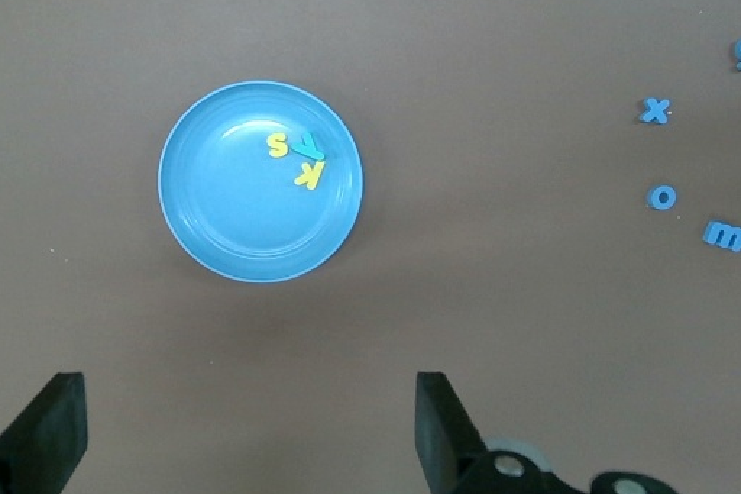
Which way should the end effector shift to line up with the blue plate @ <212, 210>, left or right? left
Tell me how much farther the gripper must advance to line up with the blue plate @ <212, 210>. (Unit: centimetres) 39.8
